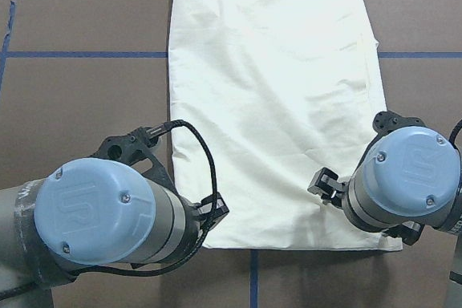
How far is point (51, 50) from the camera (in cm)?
89.7
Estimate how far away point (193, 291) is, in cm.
76.9
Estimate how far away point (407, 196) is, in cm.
46.9
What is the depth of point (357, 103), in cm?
86.1
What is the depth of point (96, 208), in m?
0.396
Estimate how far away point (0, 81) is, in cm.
87.6
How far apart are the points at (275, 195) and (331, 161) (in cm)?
9.9
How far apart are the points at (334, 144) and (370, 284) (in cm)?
20.5
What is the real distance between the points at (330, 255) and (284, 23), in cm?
37.0
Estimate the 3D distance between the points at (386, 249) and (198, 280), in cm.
26.6
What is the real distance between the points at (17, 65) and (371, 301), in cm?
65.0
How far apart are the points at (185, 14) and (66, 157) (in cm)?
28.6
